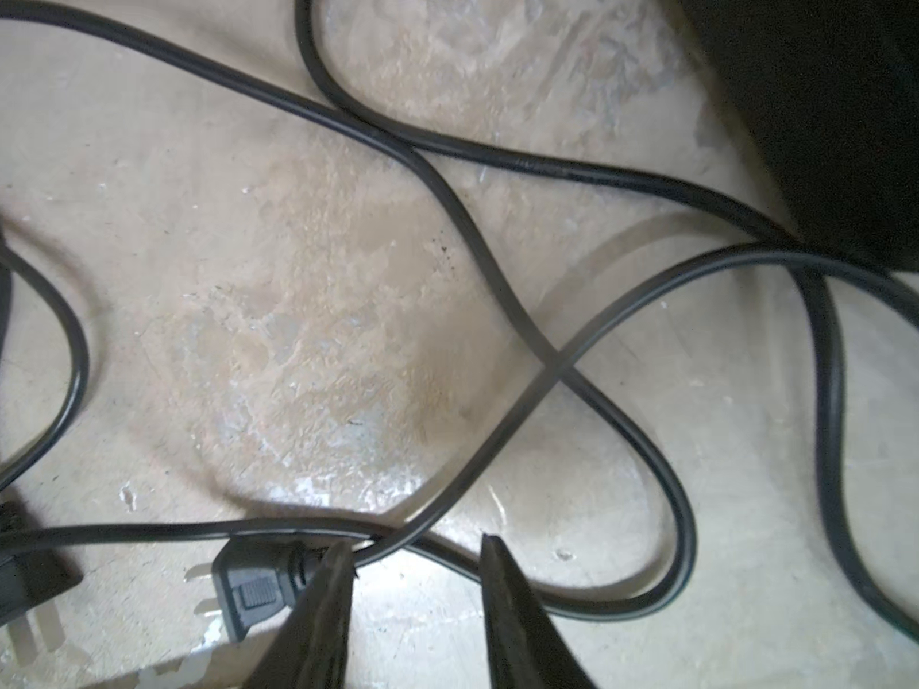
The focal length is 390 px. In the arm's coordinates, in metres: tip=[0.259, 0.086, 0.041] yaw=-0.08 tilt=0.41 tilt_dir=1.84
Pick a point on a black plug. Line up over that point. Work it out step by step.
Black plug: pixel (261, 570)
Where the gripper would land: (430, 504)
Gap right in the image: about -0.054 m
Gap up in the image: about -0.020 m
Image right, in the arm's axes = (cos(yaw), sin(yaw)) = (cos(-0.08), sin(-0.08)) = (0.997, -0.080)
Image up, in the arm's axes = (-sin(yaw), cos(yaw)) = (0.080, 0.997)
Move = gap right * image right + gap up * image up = -0.054 * (0.997, -0.080) + (-0.020) * (0.080, 0.997) = (-0.055, -0.016) m
Goal = tip + move = (0.259, 0.086) + (-0.055, -0.016) = (0.204, 0.070) m
Distance to move = sqrt((-0.055)^2 + (-0.016)^2) = 0.057 m
Lined up before moving (within 0.02 m)? 0.057 >= 0.02, so no
